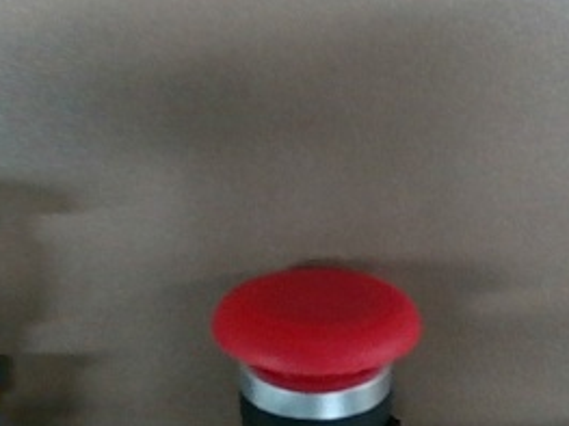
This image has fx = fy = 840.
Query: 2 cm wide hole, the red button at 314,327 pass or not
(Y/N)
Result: N.
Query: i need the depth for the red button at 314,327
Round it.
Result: Approximately 16 cm.
